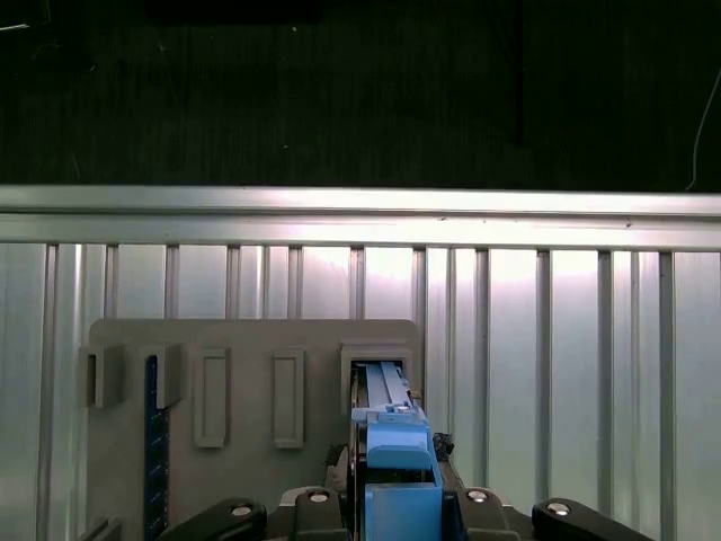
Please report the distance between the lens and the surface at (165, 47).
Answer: About 1098 mm.
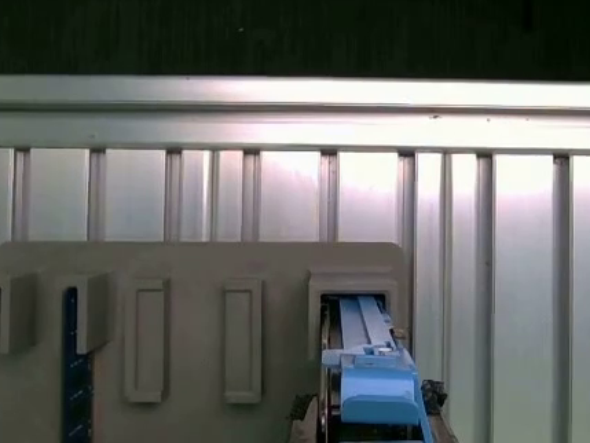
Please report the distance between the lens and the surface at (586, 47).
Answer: About 1020 mm.
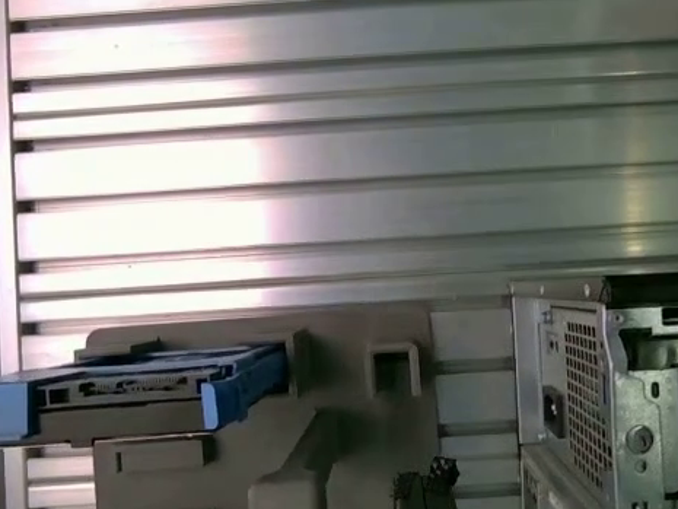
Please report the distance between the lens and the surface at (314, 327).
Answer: About 364 mm.
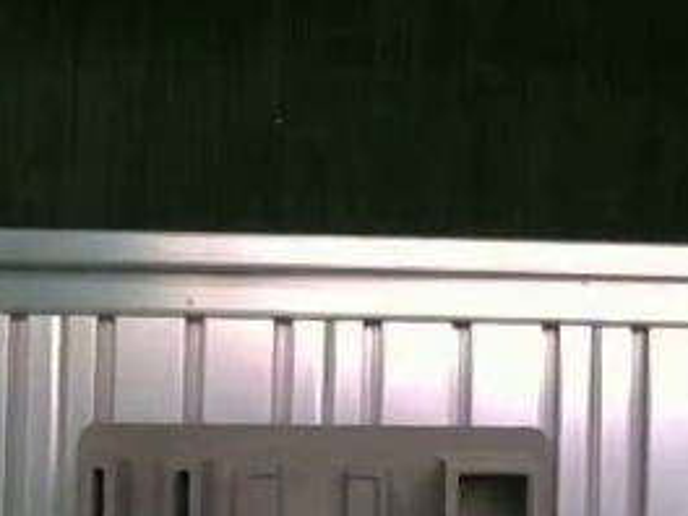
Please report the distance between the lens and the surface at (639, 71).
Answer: About 1303 mm.
